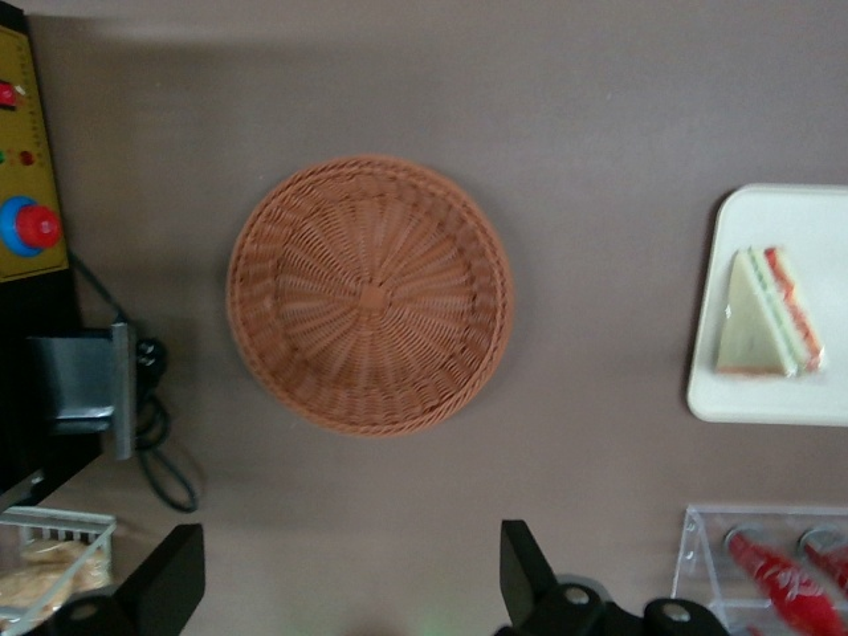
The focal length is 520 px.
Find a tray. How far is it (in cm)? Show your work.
Pixel: (781, 398)
Opposite edges: (767, 184), (767, 423)
Span in the image = 423 − 184 = 239 px
True span ≈ 27.4 cm
Depth = focal length × true span ÷ span in the image = 520 × 27.4 ÷ 239 = 59.6 cm
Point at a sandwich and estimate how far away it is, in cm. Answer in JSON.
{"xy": [769, 317], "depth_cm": 51.1}
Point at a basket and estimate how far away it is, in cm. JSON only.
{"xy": [369, 294], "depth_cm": 56.7}
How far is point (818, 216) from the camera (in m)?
0.548
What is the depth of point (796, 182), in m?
0.541
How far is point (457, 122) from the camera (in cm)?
53.2
